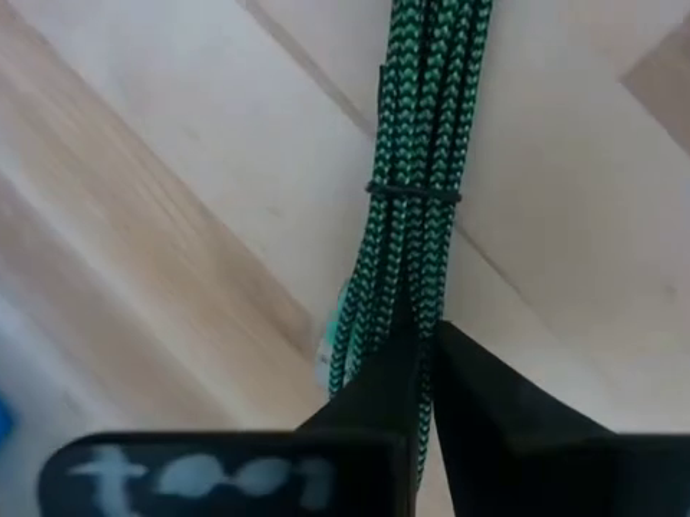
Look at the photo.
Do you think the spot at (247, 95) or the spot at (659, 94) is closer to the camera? The spot at (659, 94).
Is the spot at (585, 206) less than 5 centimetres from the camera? Nope.
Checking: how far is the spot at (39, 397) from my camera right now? Approximately 16.4 centimetres.
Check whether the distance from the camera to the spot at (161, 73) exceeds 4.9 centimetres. Yep.
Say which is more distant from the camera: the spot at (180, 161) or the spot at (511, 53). The spot at (180, 161).
